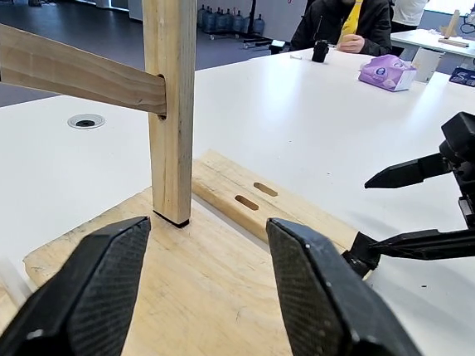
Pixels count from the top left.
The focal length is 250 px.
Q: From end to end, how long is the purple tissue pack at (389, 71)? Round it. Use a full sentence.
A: End to end, the purple tissue pack at (389, 71) spans about 0.15 m.
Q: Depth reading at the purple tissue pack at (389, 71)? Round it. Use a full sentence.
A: The photo places the purple tissue pack at (389, 71) at a depth of 0.70 m.
